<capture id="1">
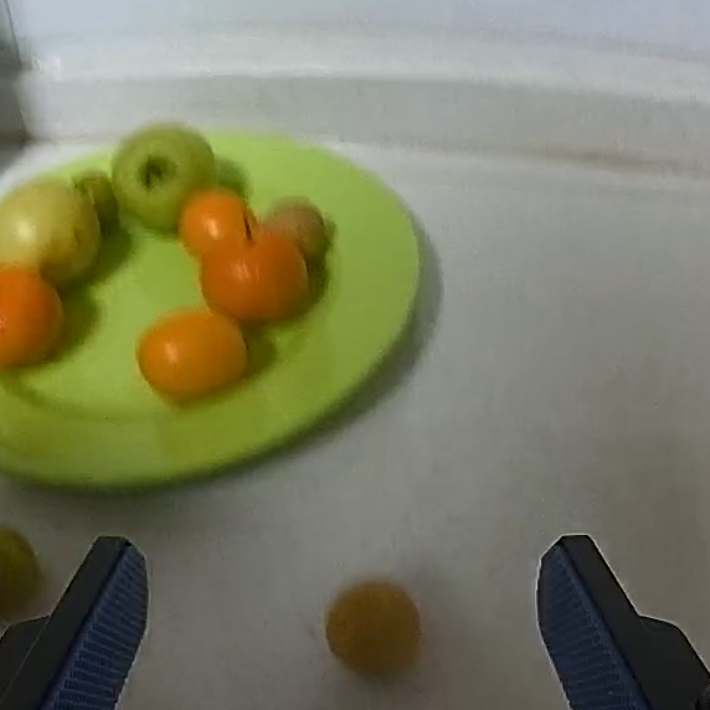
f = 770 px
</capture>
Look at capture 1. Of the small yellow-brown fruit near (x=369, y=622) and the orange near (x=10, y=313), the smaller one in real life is the small yellow-brown fruit.
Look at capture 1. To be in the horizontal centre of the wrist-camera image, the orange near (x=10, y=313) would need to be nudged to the right.
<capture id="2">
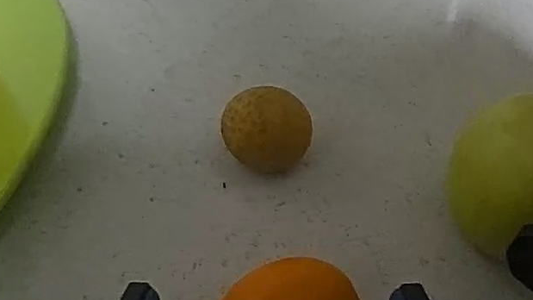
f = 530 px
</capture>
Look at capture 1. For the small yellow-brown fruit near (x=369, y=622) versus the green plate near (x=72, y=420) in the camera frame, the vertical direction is down.
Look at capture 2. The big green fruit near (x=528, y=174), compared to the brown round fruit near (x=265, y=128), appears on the right side in the image.
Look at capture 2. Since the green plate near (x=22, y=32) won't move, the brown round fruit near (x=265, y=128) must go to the left in the image to meet it.
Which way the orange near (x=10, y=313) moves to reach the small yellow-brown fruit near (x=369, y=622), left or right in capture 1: right.
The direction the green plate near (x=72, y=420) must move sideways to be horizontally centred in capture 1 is right.
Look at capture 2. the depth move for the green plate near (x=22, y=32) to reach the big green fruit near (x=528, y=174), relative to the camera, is closer
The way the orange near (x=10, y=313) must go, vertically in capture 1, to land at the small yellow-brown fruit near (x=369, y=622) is down.
